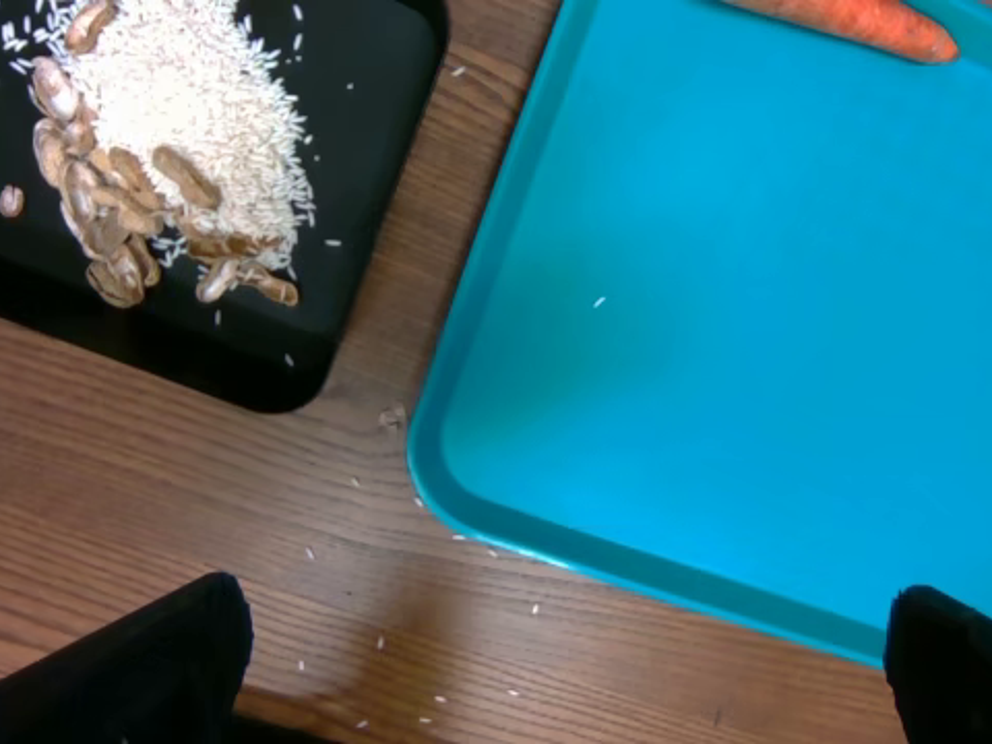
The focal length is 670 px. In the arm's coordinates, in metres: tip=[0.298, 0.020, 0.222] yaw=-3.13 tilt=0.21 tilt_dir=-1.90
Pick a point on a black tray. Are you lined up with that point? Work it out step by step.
Black tray: pixel (373, 40)
Going straight down, the gripper lands at: (534, 323)
Gap right in the image: about -0.068 m
Gap up in the image: about 0.120 m
Image right, in the arm's axes = (cos(yaw), sin(yaw)) = (cos(-3.13), sin(-3.13)) = (-1.000, -0.012)
Image up, in the arm's axes = (-sin(yaw), cos(yaw)) = (0.012, -1.000)
Move = gap right * image right + gap up * image up = -0.068 * (-1.000, -0.012) + 0.120 * (0.012, -1.000) = (0.069, -0.119) m
New position = tip + move = (0.298, 0.020) + (0.069, -0.119) = (0.367, -0.099) m
Distance to move = sqrt(0.069^2 + (-0.119)^2) = 0.138 m
Lined up (within 0.02 m)? 0.138 >= 0.02, so no
